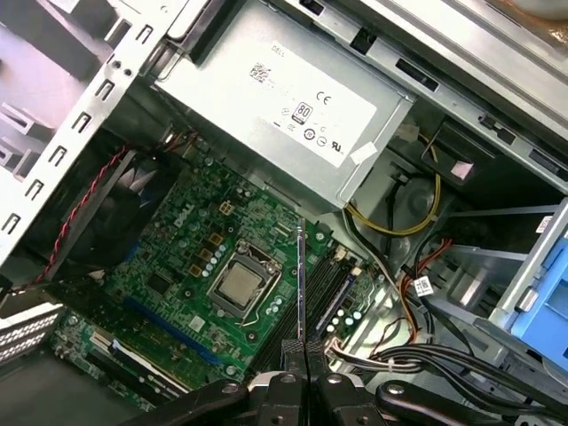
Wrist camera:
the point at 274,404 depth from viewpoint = 93 millimeters
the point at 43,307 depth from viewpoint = 298 millimeters
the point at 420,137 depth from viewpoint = 282 millimeters
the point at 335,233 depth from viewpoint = 355 millimeters
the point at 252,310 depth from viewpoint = 341 millimeters
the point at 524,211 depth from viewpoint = 243 millimeters
